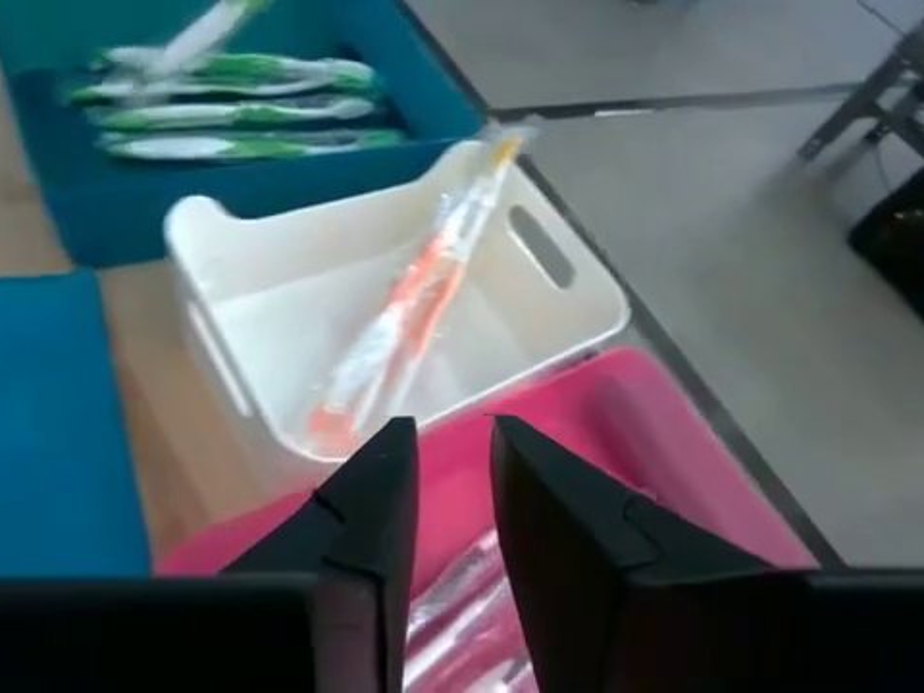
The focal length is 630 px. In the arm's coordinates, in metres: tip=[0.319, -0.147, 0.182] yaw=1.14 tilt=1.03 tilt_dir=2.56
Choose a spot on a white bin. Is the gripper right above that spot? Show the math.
White bin: pixel (287, 276)
Where the gripper would land: (315, 659)
Offset right in the picture ~ -0.036 m
Offset up in the picture ~ 0.190 m
Picture right, in the arm's axes = (cos(yaw), sin(yaw)) = (cos(1.14), sin(1.14)) = (0.418, 0.909)
Picture up, in the arm's axes = (-sin(yaw), cos(yaw)) = (-0.909, 0.418)
Move = offset right * picture right + offset up * picture up = -0.036 * (0.418, 0.909) + 0.190 * (-0.909, 0.418) = (-0.188, 0.047) m
New position = tip + move = (0.319, -0.147) + (-0.188, 0.047) = (0.131, -0.100) m
Length of the move = sqrt((-0.188)**2 + 0.047**2) = 0.194 m
Lined up (within 0.02 m)? 0.194 >= 0.02, so no
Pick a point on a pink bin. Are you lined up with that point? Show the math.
Pink bin: pixel (613, 410)
Where the gripper would land: (315, 659)
Offset right in the picture ~ 0.149 m
Offset up in the picture ~ 0.129 m
Picture right, in the arm's axes = (cos(yaw), sin(yaw)) = (cos(1.14), sin(1.14)) = (0.418, 0.909)
Picture up, in the arm's axes = (-sin(yaw), cos(yaw)) = (-0.909, 0.418)
Move = offset right * picture right + offset up * picture up = 0.149 * (0.418, 0.909) + 0.129 * (-0.909, 0.418) = (-0.055, 0.189) m
New position = tip + move = (0.319, -0.147) + (-0.055, 0.189) = (0.264, 0.042) m
Length of the move = sqrt((-0.055)**2 + 0.189**2) = 0.197 m
Lined up (within 0.02 m)? 0.197 >= 0.02, so no
